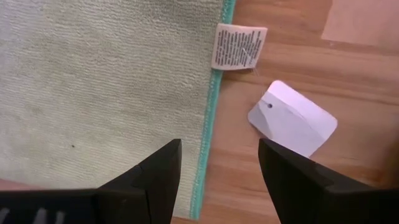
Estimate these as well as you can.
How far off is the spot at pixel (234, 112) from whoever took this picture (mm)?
It's 138 millimetres away.
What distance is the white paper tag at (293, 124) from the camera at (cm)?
Roughly 13.4 centimetres.
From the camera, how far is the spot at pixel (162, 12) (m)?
About 0.125 metres.
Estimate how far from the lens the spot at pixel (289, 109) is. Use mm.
131 millimetres, roughly.
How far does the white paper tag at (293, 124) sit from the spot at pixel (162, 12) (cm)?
I'd say 11.0 centimetres.
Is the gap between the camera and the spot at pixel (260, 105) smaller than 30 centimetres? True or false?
true
